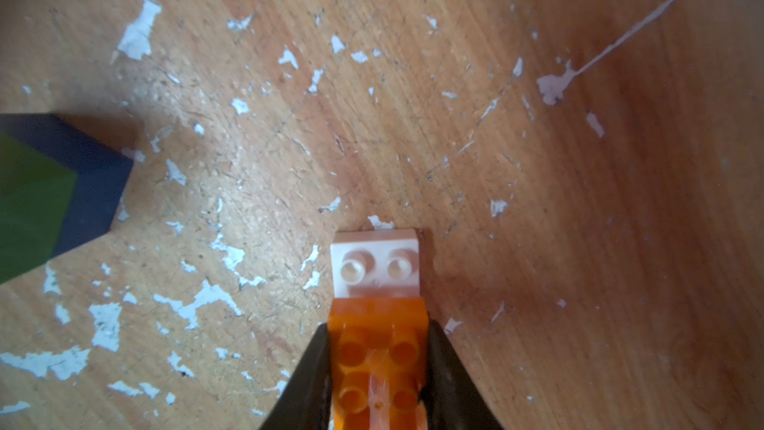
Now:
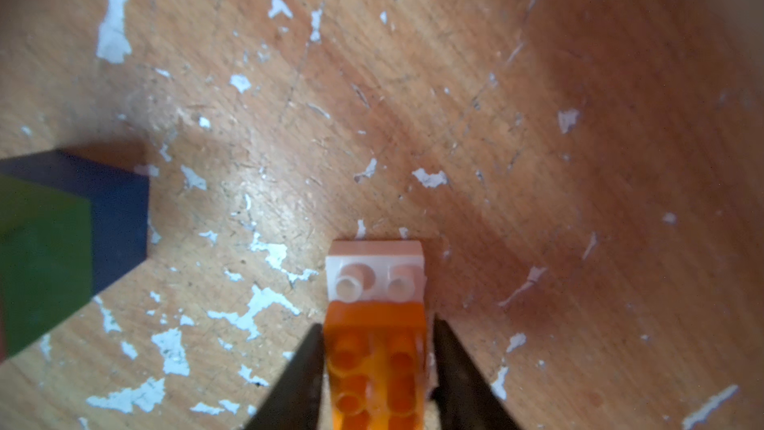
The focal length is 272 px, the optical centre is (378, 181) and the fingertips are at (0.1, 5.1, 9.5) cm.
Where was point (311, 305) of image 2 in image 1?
[253, 310]
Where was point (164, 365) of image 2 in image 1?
[94, 337]
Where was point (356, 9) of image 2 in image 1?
[350, 78]
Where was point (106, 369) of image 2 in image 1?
[31, 329]
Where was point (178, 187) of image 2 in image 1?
[158, 176]
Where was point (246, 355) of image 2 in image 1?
[179, 343]
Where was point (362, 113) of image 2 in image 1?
[337, 159]
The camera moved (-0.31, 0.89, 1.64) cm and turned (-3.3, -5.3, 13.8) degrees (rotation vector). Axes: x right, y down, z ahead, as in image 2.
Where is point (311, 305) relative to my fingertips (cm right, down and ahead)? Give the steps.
Same point in image 1: (253, 310)
Lens distortion: small
Without the rotation = (253, 310) rotated by (3.3, 5.3, -13.8) degrees = (315, 309)
Shift in x = 315 − 311 = 4 px, too small to triangulate
Depth by eye ≈ 10.4 cm
Right of the camera ≈ -2.6 cm
Down from the camera ≈ 4.4 cm
From the fingertips = (right, down, depth) − fingertips = (-2.6, 4.4, 10.4) − (0.1, 5.1, 9.5) = (-2.7, -0.7, 0.9) cm
Between the fingers? maybe
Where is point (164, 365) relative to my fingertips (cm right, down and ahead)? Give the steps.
Same point in image 1: (94, 337)
Lens distortion: small, but non-square pixels can throw off triangulation
Depth by eye ≈ 11.4 cm
Right of the camera ≈ -9.0 cm
Down from the camera ≈ 7.2 cm
From the fingertips = (right, down, depth) − fingertips = (-9.0, 7.2, 11.4) − (0.1, 5.1, 9.5) = (-9.1, 2.1, 1.9) cm
Between the fingers? no
